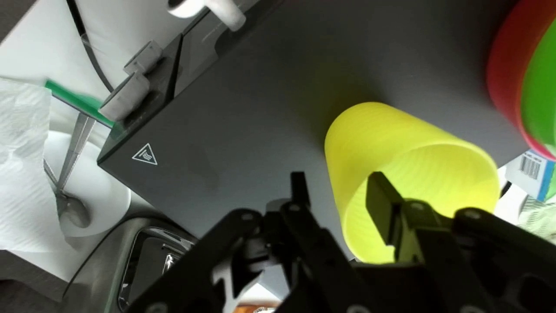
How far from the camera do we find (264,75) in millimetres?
196

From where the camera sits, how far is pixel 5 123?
38.4cm

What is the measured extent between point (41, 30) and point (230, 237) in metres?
0.387

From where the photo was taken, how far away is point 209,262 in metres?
0.094

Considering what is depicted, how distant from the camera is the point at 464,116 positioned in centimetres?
22.6

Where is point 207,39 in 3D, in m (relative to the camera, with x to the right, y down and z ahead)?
(-0.057, -0.093, 0.249)

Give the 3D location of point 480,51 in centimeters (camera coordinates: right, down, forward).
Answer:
(12.8, -6.8, 20.4)

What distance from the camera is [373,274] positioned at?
3.62 inches

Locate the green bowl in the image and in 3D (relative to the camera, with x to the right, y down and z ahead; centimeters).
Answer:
(538, 95), at (13.0, -3.2, 16.1)

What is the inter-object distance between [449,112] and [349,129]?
0.292 feet

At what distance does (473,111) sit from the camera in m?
0.225

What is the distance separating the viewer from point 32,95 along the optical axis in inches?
14.85

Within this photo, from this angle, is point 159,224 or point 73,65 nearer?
point 73,65

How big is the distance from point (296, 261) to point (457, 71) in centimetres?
18.0

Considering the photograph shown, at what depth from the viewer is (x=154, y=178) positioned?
22.3 cm

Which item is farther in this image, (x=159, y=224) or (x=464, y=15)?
(x=159, y=224)

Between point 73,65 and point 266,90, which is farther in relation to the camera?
point 73,65

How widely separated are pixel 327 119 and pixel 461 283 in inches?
5.90
